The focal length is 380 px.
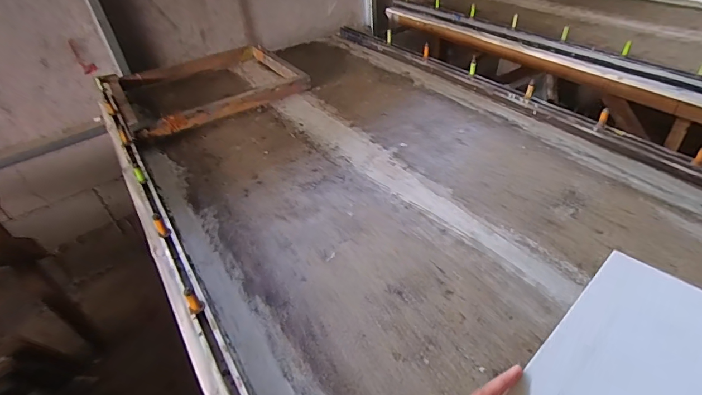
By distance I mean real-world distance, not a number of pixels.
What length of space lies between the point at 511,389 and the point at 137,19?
1771 millimetres

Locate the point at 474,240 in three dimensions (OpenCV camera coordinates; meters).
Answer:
(0.214, 0.075, 0.668)

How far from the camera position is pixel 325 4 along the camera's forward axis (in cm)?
197.4

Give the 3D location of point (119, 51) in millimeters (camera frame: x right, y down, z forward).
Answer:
(-913, -577, 1512)

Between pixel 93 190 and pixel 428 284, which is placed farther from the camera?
pixel 93 190

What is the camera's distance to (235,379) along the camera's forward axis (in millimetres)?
476

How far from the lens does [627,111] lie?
1135mm

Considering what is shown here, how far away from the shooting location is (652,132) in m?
1.111

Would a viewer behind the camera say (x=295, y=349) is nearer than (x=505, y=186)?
Yes

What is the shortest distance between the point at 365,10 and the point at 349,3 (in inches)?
3.99

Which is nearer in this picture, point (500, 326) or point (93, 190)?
point (500, 326)

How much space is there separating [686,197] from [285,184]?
0.765m

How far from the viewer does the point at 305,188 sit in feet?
2.678

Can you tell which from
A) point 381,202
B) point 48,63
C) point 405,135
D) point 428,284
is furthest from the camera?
point 48,63

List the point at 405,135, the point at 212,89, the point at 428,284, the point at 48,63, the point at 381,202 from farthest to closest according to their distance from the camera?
the point at 48,63
the point at 212,89
the point at 405,135
the point at 381,202
the point at 428,284

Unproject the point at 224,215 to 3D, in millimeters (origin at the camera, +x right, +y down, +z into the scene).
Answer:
(-257, 36, 776)

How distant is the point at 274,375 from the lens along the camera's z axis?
516mm

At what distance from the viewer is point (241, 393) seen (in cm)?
47.0

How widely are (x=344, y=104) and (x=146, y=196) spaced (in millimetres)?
576

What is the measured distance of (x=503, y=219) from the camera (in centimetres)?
69.6

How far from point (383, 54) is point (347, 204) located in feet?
2.622

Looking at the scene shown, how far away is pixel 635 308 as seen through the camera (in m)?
0.321

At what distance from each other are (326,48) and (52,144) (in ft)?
3.553
